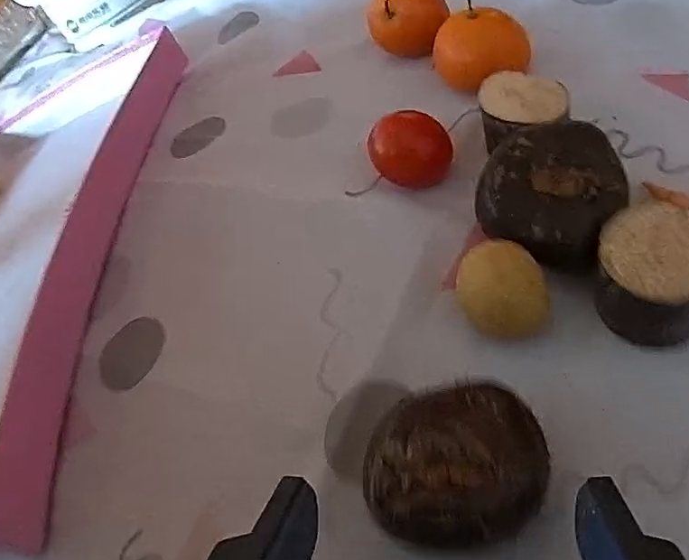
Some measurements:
<question>Guess how far the surface at (675, 256) is from the lens.</question>
<answer>The depth is 123 mm.</answer>
<question>How far away does the tomato at pixel (409, 146) sit from the point where this was shot?</question>
<answer>Roughly 187 mm.</answer>
<question>distance camera the yellow fruit at pixel (504, 288)</question>
<answer>Roughly 142 mm from the viewpoint.</answer>
<question>In this picture, how far from the camera is the surface at (165, 326)?</question>
<answer>About 197 mm.</answer>
<question>How far do you reckon the surface at (415, 377) is from the surface at (71, 189)?</question>
<answer>roughly 234 mm</answer>
<question>How far away from the viewer does the surface at (543, 240) sit?</question>
<answer>Estimated at 148 mm.</answer>
